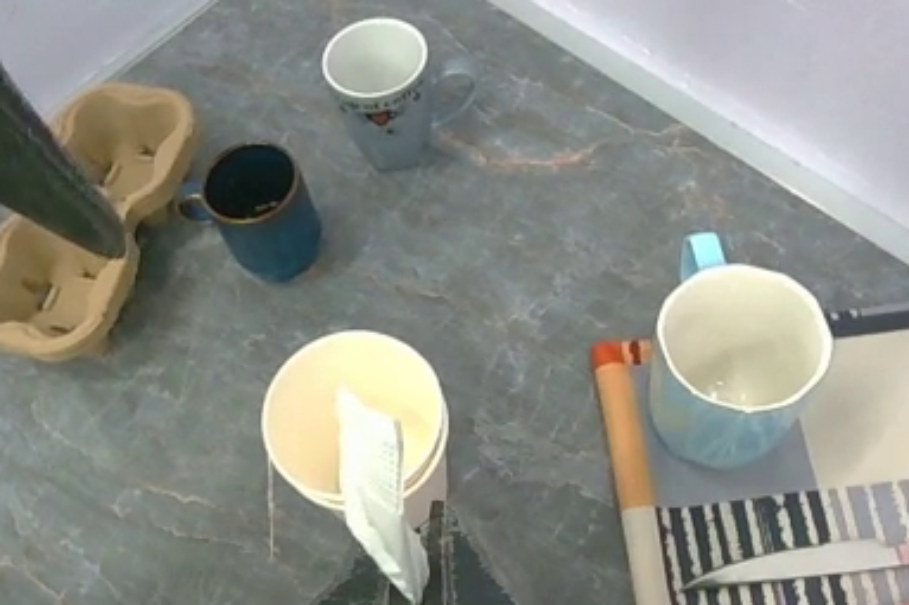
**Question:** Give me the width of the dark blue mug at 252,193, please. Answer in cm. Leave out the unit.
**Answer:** 9

